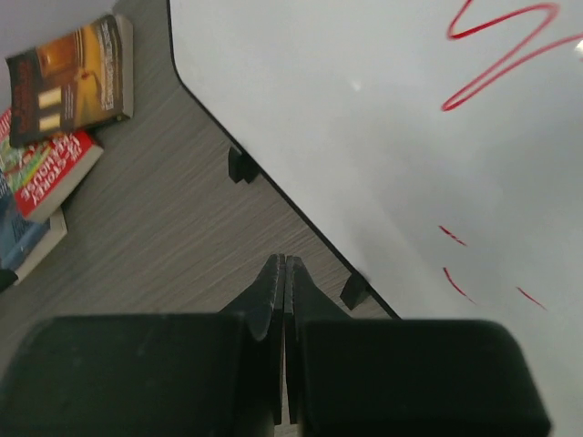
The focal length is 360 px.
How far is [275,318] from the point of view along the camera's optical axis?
0.080 metres

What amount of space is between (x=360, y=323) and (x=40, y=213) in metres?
0.530

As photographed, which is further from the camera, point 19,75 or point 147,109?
point 19,75

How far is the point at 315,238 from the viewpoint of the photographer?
28.6 centimetres

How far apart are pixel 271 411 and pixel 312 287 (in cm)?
3.8

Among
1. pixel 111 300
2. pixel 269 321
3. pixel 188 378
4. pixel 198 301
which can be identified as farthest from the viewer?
pixel 111 300

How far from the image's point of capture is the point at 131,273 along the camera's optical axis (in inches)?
15.63

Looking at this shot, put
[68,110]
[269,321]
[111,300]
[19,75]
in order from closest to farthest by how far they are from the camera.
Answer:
1. [269,321]
2. [111,300]
3. [68,110]
4. [19,75]

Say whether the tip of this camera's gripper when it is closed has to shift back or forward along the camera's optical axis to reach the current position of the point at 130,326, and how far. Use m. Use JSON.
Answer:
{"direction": "back", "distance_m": 0.115}

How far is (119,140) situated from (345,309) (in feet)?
1.134

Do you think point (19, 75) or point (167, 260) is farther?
point (19, 75)

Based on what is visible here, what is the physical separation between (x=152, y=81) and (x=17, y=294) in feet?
1.249

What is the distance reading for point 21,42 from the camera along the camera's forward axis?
0.478m

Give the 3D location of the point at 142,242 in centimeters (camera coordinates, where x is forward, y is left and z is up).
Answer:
(39.3, 16.6, -2.7)

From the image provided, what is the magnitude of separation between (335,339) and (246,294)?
66 millimetres

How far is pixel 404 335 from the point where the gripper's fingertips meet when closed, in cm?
11.7

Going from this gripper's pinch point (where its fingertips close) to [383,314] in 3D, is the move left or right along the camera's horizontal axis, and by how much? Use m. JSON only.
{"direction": "right", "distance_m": 0.067}

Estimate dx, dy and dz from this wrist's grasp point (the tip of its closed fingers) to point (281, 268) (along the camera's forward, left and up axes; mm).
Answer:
(-27, 1, 1)

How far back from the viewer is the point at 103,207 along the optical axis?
43.8 centimetres

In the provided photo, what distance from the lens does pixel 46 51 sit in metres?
0.469

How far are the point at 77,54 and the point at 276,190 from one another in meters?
0.348

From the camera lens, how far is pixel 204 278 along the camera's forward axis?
34.2 cm

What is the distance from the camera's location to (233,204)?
334 mm

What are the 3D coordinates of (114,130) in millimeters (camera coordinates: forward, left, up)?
(444, 224, 110)

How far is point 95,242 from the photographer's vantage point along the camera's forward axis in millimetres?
438

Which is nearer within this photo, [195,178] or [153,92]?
[195,178]

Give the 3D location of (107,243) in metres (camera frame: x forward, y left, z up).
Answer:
(0.426, 0.223, -0.031)
